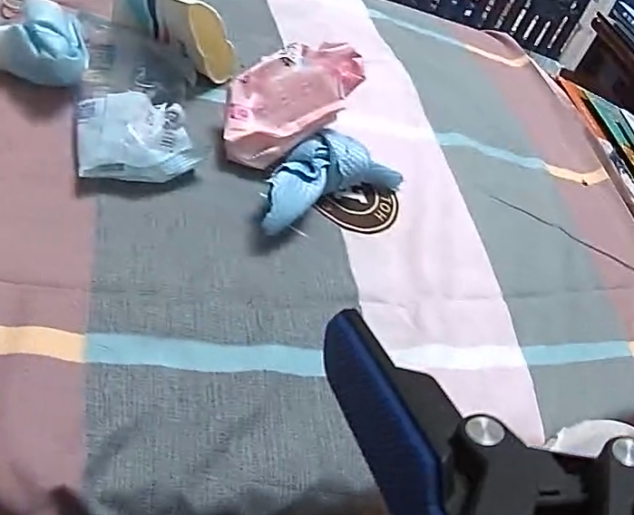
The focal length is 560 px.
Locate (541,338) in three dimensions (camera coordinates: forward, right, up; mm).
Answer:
(389, 170, -63)

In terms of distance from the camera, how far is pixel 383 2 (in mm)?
639

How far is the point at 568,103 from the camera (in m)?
0.660

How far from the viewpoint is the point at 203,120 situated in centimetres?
36.7

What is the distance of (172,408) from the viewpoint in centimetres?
24.5

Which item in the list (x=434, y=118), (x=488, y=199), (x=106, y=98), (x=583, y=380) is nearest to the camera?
(x=106, y=98)

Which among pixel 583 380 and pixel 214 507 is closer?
pixel 214 507

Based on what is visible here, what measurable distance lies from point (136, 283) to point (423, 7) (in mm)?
1766

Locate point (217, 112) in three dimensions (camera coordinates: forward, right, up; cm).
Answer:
(37.8, -6.9, 10.2)

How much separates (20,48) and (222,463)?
26.9cm

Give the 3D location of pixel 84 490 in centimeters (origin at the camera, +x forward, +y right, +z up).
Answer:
(20.2, -8.7, -10.0)

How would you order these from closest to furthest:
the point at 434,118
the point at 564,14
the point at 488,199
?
the point at 488,199 → the point at 434,118 → the point at 564,14

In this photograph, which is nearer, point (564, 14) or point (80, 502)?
point (80, 502)

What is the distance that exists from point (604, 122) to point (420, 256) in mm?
451

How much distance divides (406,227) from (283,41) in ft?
0.699

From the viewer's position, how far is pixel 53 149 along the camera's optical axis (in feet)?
0.974

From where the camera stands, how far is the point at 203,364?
265mm

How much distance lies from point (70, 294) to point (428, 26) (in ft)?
1.851

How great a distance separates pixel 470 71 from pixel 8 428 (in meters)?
0.591

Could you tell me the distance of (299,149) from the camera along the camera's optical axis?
351mm

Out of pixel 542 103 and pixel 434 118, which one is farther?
pixel 542 103

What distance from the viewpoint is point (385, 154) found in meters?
0.434

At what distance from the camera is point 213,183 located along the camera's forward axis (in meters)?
0.337
